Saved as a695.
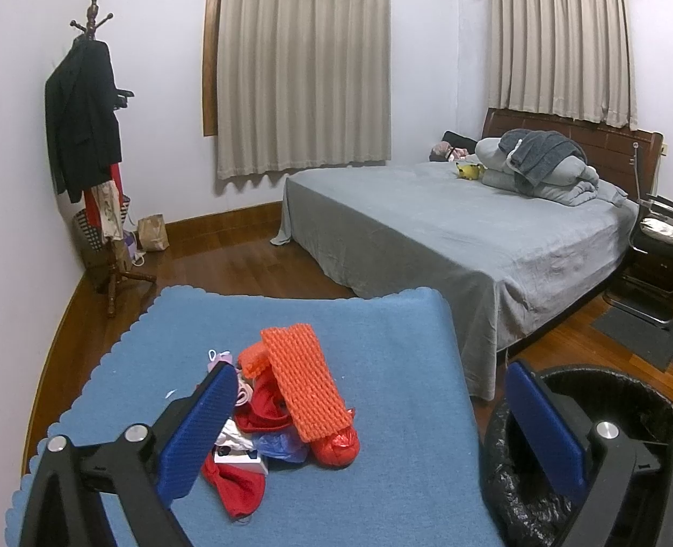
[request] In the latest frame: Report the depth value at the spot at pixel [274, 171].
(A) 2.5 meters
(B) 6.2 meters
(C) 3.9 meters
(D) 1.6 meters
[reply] A
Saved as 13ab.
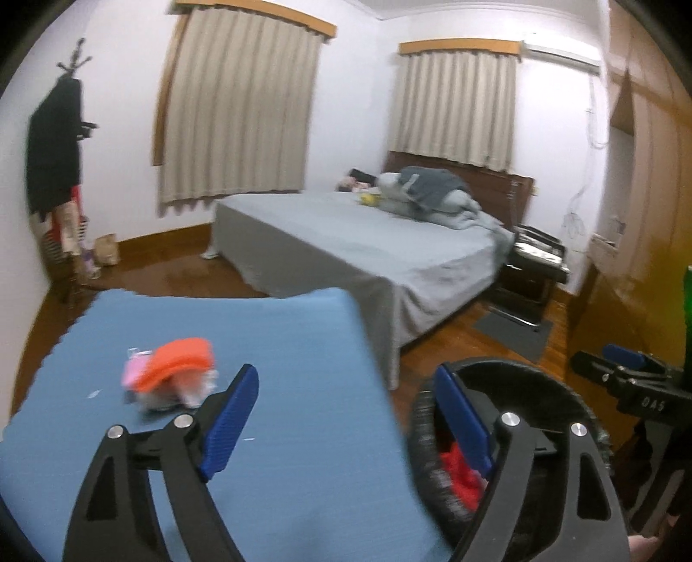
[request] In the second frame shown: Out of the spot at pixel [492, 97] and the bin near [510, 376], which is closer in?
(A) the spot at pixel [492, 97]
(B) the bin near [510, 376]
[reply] B
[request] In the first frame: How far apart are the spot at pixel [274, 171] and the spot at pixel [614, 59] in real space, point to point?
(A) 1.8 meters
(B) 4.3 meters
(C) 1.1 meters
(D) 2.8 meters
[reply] D
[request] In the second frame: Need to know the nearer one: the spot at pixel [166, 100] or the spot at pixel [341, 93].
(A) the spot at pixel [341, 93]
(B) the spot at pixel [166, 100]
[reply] B
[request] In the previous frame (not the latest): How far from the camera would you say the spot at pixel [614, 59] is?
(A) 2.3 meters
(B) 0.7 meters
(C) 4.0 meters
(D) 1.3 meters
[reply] D
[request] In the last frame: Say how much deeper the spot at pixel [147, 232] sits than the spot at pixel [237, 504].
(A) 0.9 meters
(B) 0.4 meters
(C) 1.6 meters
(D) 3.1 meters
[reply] C
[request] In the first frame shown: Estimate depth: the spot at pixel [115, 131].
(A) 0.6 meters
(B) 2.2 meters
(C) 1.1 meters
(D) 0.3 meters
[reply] C
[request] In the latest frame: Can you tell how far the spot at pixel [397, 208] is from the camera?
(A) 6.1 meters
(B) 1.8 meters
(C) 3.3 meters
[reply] B
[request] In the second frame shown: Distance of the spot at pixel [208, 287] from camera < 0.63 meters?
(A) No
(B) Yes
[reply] A
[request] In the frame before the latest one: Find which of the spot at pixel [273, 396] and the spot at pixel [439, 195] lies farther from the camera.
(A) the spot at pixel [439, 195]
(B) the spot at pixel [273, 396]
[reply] A
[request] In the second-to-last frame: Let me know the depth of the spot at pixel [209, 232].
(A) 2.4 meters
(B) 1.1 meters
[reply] A
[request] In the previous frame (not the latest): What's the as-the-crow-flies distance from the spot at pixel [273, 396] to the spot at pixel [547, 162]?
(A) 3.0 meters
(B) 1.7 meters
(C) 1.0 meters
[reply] B
